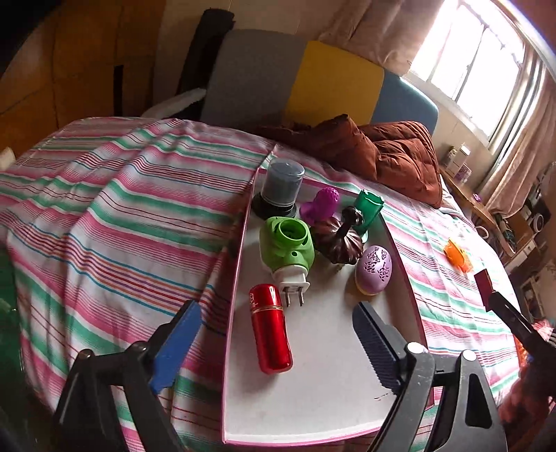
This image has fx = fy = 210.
Which has the larger distance to the camera, the spot at x=287, y=247 or the spot at x=390, y=264?
The spot at x=390, y=264, it's more distant.

The red bottle at x=270, y=327: less than 300 mm from camera? Yes or no?
Yes

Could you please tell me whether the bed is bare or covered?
The bed is covered with a striped cloth.

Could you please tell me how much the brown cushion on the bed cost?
I'm sorry, but the photo doesn't show what the cushion cost.

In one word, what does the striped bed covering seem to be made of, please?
Fabric

Camera-to-spot at x=114, y=165 range?
Close to 264 mm.

